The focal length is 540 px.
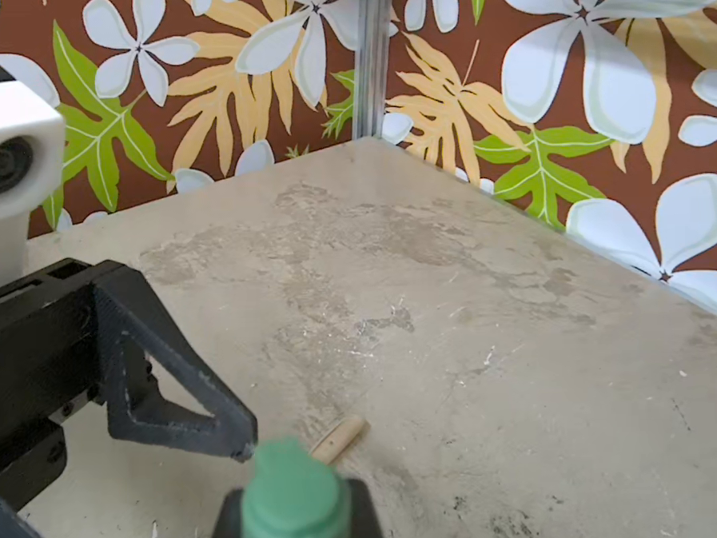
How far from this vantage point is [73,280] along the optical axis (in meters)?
0.190

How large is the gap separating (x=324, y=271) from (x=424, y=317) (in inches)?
4.58

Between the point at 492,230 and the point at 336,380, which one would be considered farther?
the point at 492,230

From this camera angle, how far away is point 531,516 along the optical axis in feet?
1.269

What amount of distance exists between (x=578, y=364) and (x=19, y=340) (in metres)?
0.444

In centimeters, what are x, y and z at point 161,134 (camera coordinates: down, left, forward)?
(-17.3, 27.2, 69.5)

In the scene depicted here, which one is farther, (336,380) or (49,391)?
(336,380)

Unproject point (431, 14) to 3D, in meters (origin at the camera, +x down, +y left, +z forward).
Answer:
(-0.336, -0.098, 0.752)

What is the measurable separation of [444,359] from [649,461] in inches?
6.03

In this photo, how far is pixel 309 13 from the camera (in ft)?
2.493

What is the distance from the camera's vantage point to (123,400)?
20.8cm

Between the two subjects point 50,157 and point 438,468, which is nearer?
point 50,157

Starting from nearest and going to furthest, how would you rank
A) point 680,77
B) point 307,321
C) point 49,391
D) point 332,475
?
point 332,475, point 49,391, point 307,321, point 680,77

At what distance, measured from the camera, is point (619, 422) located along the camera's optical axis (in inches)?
17.84

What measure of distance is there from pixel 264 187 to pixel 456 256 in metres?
0.274

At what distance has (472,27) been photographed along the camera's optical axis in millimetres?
710

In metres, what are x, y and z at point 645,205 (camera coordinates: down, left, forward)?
(-0.068, -0.296, 0.620)

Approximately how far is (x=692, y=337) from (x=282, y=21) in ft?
1.932

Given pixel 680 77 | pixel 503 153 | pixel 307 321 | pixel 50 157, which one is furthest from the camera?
pixel 503 153

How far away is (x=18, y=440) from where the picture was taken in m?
0.185

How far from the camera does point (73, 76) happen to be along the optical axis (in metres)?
0.587

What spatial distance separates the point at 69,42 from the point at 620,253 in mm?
671

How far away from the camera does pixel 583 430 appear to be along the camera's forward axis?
17.51 inches
